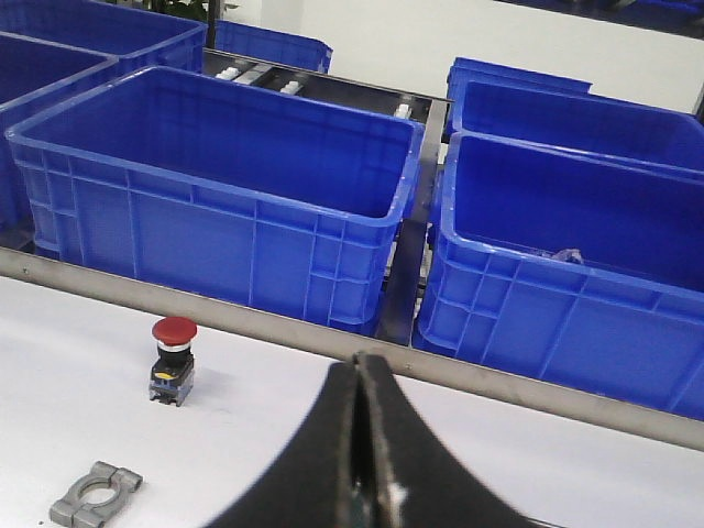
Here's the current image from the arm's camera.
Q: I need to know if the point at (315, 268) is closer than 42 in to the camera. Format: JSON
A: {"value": true}
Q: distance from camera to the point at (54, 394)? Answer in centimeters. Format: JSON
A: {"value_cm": 49.3}
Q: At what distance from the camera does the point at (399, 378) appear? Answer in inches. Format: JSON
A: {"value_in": 23.5}
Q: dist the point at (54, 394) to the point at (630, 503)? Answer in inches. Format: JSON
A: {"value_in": 20.8}
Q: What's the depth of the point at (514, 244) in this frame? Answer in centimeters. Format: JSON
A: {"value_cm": 83.2}
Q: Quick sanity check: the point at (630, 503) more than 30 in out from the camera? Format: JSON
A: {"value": false}
